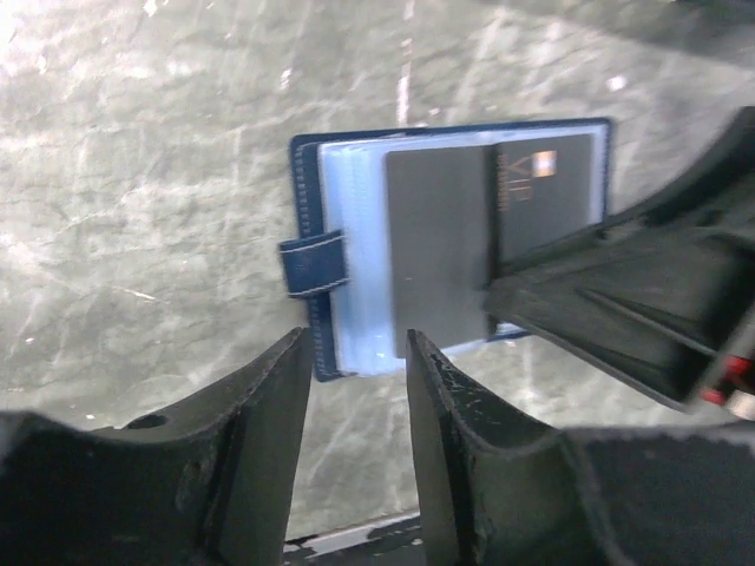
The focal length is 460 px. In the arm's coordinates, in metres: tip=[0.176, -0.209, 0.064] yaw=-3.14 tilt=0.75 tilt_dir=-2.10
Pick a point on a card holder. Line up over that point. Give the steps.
Card holder: pixel (392, 244)
Going straight down, the gripper lands at: (334, 308)
Gap right in the picture ≈ 0.021 m
Gap up in the picture ≈ 0.027 m
Picture right, in the arm's axes = (cos(yaw), sin(yaw)) = (cos(-3.14), sin(-3.14)) = (-1.000, -0.002)
Picture up, in the arm's axes = (-sin(yaw), cos(yaw)) = (0.002, -1.000)
Move = gap right × picture right + gap up × picture up = 0.021 × (-1.000, -0.002) + 0.027 × (0.002, -1.000) = (-0.021, -0.027) m
New position = tip + move = (0.176, -0.209) + (-0.021, -0.027) = (0.155, -0.236) m
Length of the move = √((-0.021)² + (-0.027)²) = 0.034 m
Already lined up (within 0.02 m)? 0.034 ≥ 0.02, so no
